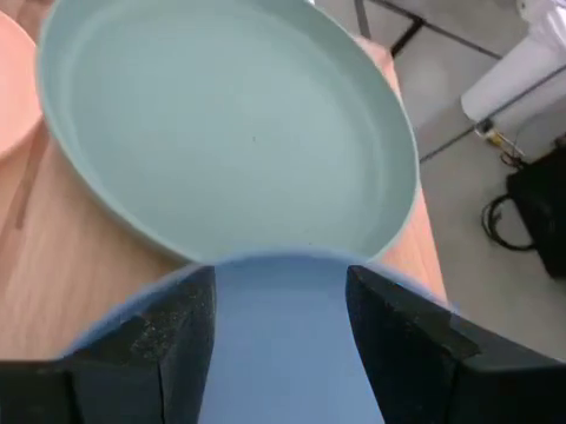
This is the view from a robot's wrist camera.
- farther from camera: the spot at [197, 110] than the spot at [45, 304]? (yes/no)
- No
- In this picture, how far from the camera is the spot at [468, 222]? Say it as you would aloud.
- Seventy-two inches
- Now find how far the spot at [45, 304] is from the spot at [197, 110]. Say it as you would aloud.
- Seven inches
